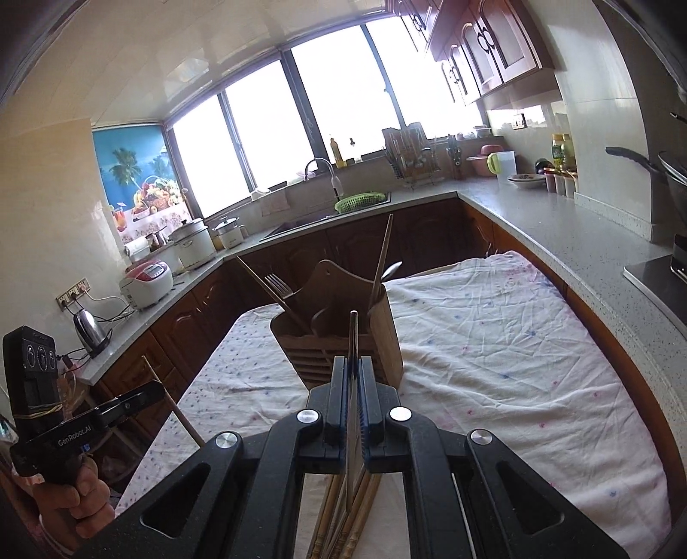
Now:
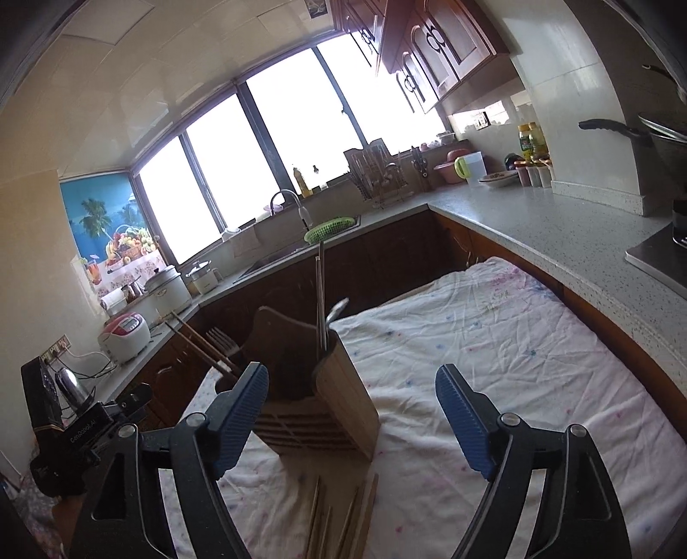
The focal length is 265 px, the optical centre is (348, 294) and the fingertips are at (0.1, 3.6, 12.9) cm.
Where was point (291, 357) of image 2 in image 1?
[342, 304]
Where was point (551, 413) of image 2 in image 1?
[541, 382]
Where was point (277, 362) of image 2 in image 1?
[329, 307]
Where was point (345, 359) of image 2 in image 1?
[388, 311]
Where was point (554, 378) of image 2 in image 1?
[548, 355]
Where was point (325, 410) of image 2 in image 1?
[370, 347]
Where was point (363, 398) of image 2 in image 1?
[396, 346]
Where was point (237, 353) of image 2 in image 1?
[290, 297]
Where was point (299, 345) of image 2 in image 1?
[353, 294]
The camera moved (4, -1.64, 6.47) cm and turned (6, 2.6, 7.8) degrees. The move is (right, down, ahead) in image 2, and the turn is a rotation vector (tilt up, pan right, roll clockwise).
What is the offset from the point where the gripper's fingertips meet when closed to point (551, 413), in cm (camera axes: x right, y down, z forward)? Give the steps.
Same point in image 1: (541, 382)
Lens distortion: too large to triangulate
Depth ≈ 18.3 cm
Right of the camera ≈ 19.9 cm
Down from the camera ≈ 11.8 cm
From the fingertips = (right, down, depth) - fingertips = (19.9, 11.8, 18.3) - (0.1, 3.6, 12.9) = (19.8, 8.2, 5.4) cm
Between the fingers? no
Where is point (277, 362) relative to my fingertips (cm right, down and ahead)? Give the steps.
Same point in image 1: (329, 307)
Lens distortion: too large to triangulate
Depth ≈ 26.8 cm
Right of the camera ≈ -7.6 cm
Down from the camera ≈ 7.3 cm
From the fingertips = (right, down, depth) - fingertips = (-7.6, 7.3, 26.8) - (0.1, 3.6, 12.9) = (-7.7, 3.7, 13.9) cm
Between the fingers? no
